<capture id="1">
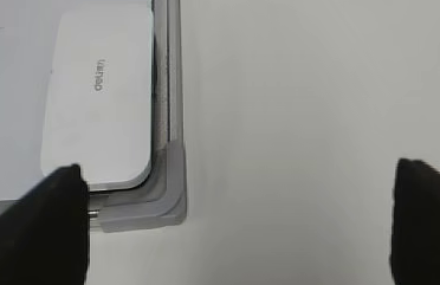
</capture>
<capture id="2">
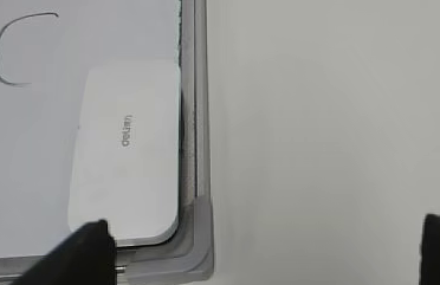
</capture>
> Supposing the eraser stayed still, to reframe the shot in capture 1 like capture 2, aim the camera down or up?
Up
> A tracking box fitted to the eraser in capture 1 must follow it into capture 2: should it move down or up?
Down
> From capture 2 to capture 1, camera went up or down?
Down
